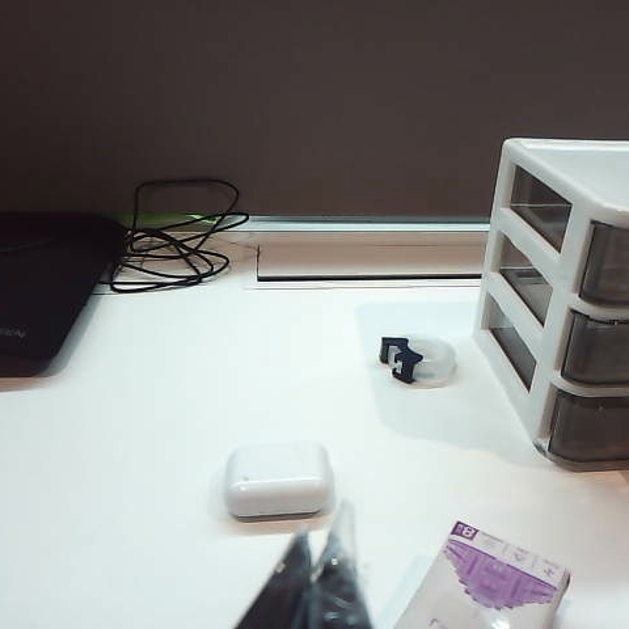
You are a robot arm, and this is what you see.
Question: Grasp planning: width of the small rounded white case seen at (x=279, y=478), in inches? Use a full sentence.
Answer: The estimated width of the small rounded white case seen at (x=279, y=478) is 1.5 inches.

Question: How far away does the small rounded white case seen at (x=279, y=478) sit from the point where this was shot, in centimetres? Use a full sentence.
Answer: The small rounded white case seen at (x=279, y=478) is at a depth of 30.2 centimetres.

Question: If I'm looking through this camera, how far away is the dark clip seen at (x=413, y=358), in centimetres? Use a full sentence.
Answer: The camera is separated from the dark clip seen at (x=413, y=358) by 42.3 centimetres.

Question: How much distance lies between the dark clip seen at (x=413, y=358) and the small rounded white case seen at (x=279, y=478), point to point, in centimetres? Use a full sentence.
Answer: From the dark clip seen at (x=413, y=358) to the small rounded white case seen at (x=279, y=478) it is 15.2 centimetres.

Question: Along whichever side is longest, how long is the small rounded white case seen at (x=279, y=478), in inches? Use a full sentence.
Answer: The overall length of the small rounded white case seen at (x=279, y=478) works out to 2.2 inches.

